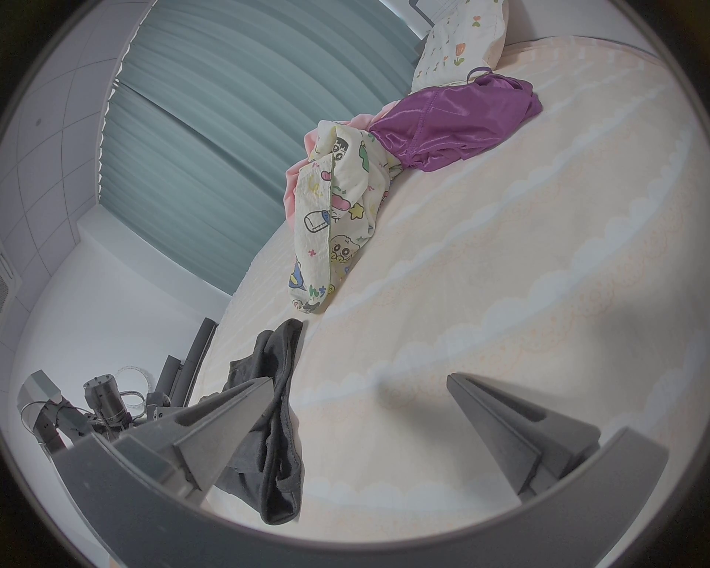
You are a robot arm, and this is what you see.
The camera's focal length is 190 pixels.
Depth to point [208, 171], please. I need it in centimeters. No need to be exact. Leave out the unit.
128
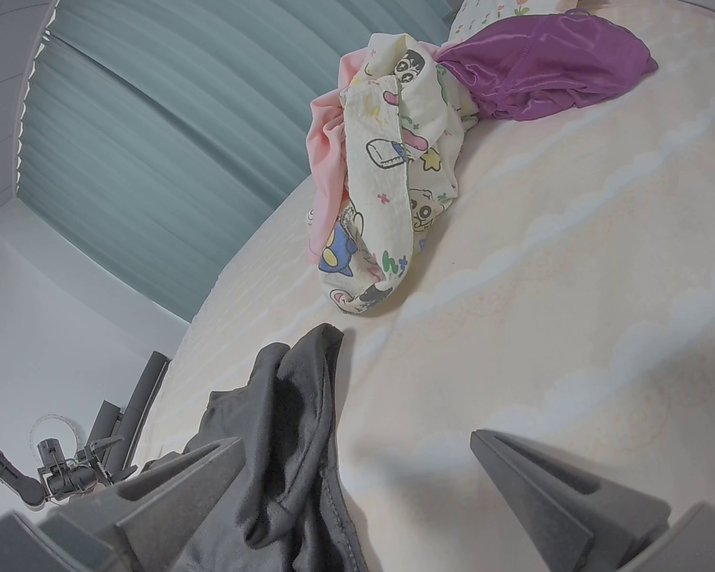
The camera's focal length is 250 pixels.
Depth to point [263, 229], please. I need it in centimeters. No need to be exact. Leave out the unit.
105
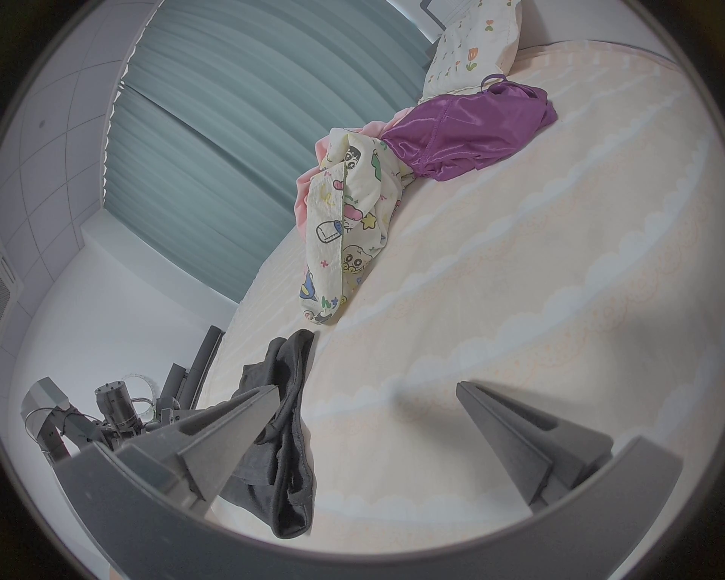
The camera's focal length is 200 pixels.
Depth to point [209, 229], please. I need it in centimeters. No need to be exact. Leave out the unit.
167
